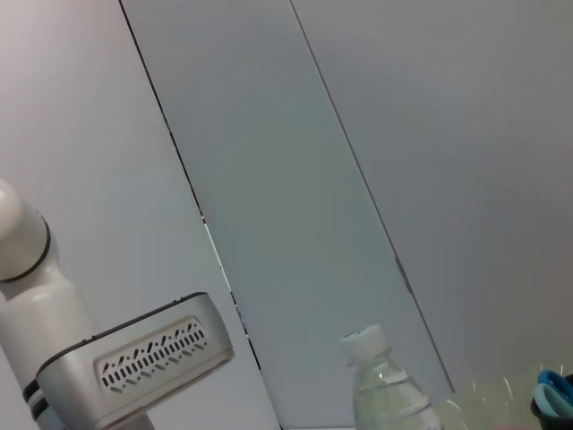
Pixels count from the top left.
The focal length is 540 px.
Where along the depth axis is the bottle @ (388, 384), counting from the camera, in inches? 14.7 inches
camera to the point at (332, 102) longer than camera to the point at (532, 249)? yes
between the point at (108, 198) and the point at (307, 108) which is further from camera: the point at (108, 198)
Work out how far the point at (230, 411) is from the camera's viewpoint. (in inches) 36.1 inches
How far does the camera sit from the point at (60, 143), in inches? 35.2 inches
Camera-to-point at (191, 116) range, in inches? 37.3 inches
